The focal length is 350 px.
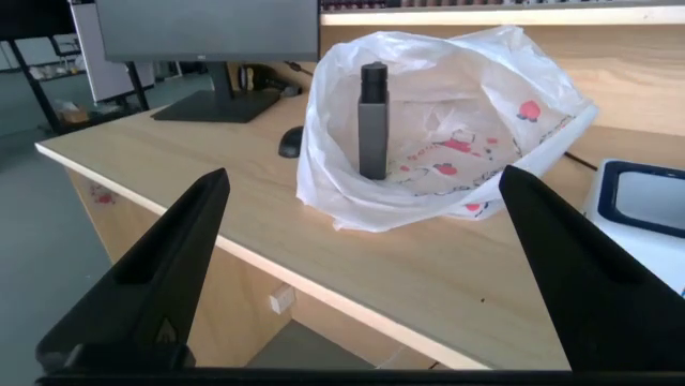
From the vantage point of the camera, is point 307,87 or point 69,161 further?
point 307,87

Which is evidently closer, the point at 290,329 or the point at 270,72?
the point at 270,72

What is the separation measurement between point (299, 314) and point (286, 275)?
109.4cm

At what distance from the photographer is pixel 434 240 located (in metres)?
0.348

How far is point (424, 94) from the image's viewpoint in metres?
0.548

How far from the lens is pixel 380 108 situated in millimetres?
404

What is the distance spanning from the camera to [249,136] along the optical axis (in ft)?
2.029

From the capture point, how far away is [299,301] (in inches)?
52.04

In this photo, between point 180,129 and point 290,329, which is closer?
point 180,129

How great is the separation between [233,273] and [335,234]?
2.616ft

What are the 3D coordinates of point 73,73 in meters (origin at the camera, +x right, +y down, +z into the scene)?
(-2.709, -1.209, 3.508)

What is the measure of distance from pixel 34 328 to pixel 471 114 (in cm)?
175.8

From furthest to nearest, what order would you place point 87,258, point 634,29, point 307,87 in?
point 87,258, point 307,87, point 634,29

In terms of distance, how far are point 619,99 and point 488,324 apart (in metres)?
0.463

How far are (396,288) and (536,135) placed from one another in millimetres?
287

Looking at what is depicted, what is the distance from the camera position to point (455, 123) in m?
0.562

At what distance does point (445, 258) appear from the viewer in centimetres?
32.8

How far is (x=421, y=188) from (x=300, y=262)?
17.7cm

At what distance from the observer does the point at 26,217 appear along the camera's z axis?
6.667 feet

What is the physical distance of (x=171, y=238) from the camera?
0.085 meters

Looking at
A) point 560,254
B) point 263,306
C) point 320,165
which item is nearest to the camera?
point 560,254

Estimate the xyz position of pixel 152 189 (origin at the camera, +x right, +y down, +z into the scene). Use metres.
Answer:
(-0.260, -0.006, 0.479)

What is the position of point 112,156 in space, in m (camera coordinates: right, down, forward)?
(-0.383, -0.062, 0.583)
